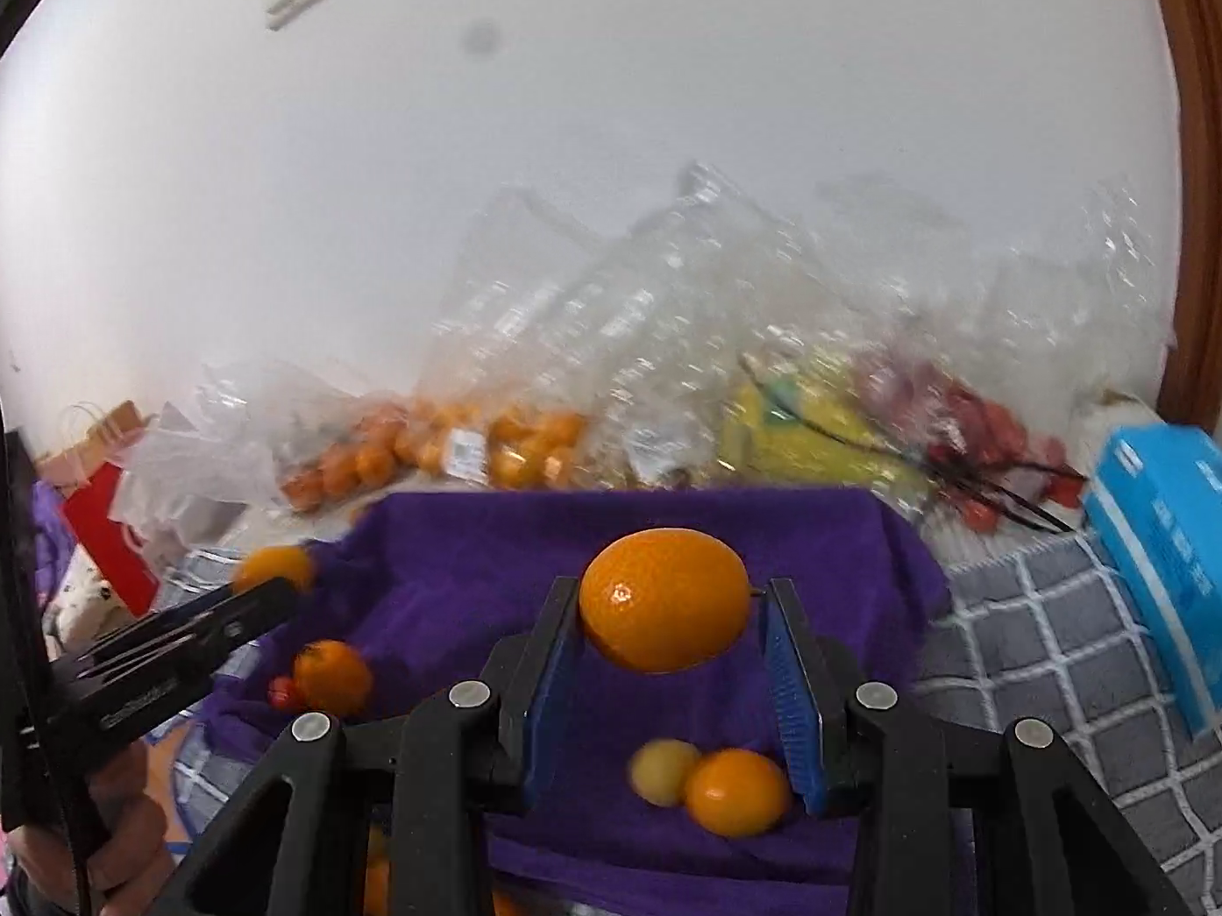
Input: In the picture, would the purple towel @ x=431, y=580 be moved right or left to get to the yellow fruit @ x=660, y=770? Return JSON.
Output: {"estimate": "right"}
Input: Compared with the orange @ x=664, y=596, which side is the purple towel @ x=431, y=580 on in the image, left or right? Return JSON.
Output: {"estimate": "left"}
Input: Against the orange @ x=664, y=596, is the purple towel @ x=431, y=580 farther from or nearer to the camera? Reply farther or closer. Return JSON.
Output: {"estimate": "farther"}
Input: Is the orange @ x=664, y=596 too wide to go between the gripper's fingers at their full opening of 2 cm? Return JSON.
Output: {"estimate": true}
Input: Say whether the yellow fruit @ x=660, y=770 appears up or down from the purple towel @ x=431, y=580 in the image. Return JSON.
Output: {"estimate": "down"}
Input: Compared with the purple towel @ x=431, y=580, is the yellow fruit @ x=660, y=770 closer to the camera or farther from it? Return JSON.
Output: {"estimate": "closer"}
